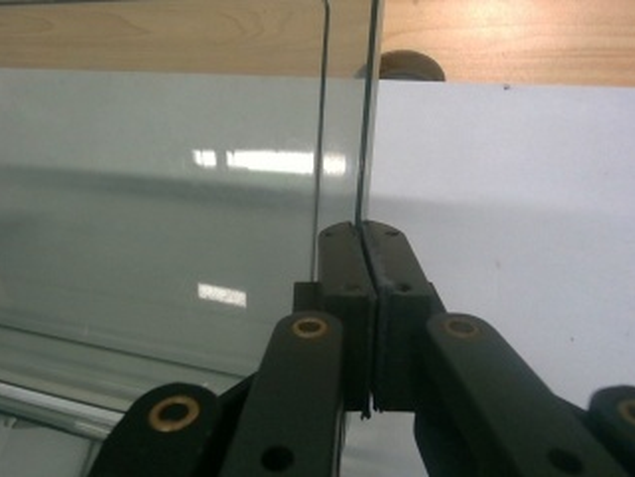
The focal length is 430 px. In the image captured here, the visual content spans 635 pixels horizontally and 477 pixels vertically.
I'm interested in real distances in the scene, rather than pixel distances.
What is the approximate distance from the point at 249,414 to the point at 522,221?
151 millimetres

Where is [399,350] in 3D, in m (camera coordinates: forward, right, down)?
(0.081, 0.016, 0.021)

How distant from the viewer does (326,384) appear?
0.061 meters

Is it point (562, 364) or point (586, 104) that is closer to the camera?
point (562, 364)

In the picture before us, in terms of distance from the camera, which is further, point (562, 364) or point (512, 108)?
point (512, 108)

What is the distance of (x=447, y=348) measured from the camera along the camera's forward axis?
0.069m

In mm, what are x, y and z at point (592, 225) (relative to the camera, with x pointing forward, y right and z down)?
(166, 107, -5)

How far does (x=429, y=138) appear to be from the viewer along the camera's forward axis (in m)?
0.194

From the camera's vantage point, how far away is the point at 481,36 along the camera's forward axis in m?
0.238

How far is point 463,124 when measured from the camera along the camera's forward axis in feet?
0.638

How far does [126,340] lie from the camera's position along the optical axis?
19.2 cm

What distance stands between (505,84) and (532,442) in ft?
0.615

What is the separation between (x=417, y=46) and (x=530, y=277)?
0.149 metres

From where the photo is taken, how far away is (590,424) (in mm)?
59

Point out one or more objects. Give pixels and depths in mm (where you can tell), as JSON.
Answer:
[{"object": "wooden strip", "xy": [544, 40], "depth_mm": 230}, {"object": "clear lid", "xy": [118, 199]}]

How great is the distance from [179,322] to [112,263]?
0.047 m

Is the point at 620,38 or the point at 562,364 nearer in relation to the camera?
the point at 562,364

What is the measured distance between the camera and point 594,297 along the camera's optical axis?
0.511 feet
